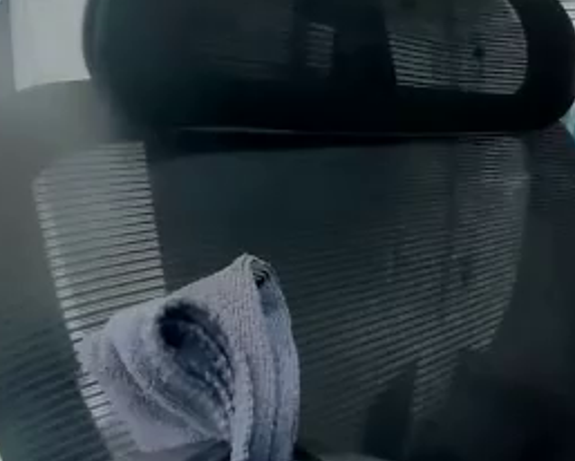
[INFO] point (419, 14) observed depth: 204 millimeters
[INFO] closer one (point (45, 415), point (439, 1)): Point (45, 415)
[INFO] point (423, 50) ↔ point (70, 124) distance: 215 millimeters
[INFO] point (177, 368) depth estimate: 99 millimeters
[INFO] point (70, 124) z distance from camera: 154 millimeters
